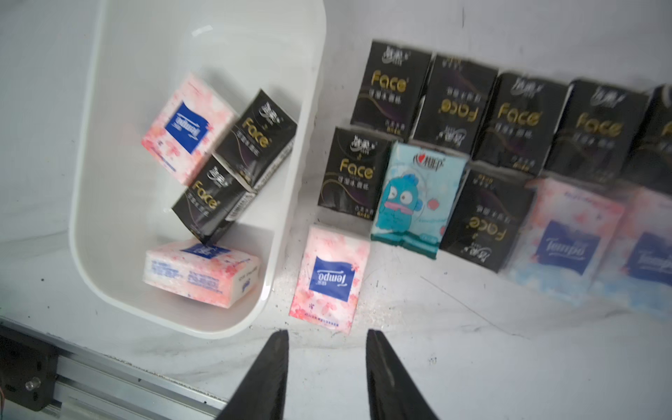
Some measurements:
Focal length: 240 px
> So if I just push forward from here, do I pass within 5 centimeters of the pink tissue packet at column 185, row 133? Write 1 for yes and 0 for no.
0
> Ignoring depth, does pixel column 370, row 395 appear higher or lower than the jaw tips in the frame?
Lower.
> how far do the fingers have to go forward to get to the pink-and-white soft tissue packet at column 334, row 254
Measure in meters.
0.054 meters.
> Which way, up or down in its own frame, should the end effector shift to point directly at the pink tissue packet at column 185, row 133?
Up.
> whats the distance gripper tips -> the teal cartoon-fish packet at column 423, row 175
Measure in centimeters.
9.7 centimeters.
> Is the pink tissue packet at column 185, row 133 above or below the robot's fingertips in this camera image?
Above.
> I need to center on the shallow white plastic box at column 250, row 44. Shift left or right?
Left.
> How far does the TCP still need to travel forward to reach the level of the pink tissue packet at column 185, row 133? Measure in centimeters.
10.7 centimeters.
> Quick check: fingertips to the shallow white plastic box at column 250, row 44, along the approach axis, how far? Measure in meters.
0.140 meters.
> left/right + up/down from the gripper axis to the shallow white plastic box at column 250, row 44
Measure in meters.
Left: 0.057 meters, then up: 0.112 meters.
